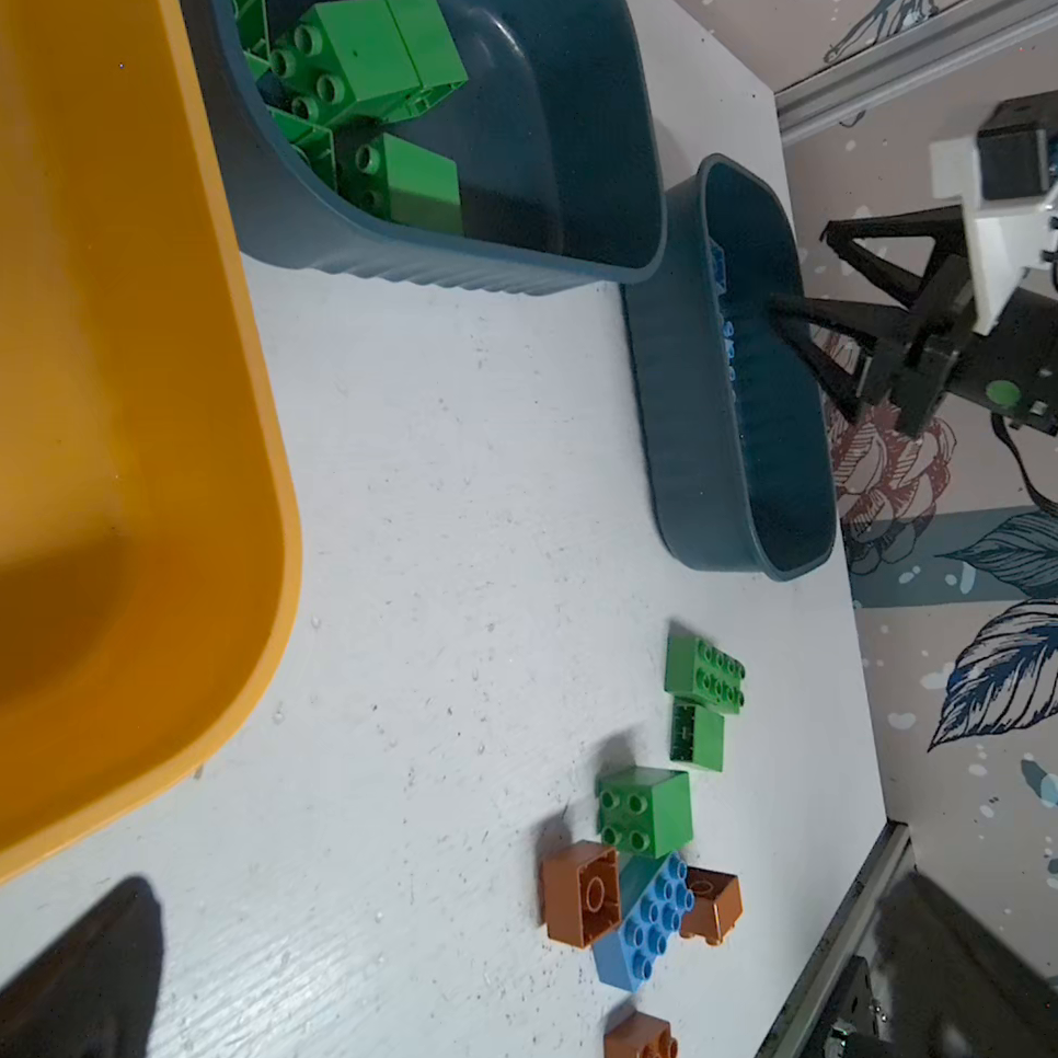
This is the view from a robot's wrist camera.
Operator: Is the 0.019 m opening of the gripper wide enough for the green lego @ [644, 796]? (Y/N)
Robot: N
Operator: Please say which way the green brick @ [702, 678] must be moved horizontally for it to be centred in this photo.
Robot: Left
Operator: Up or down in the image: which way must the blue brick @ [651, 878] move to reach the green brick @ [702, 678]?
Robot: Up
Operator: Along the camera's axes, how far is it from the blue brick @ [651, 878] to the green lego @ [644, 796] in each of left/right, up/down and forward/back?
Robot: 0.006 m to the left; 0.044 m up; 0.013 m back
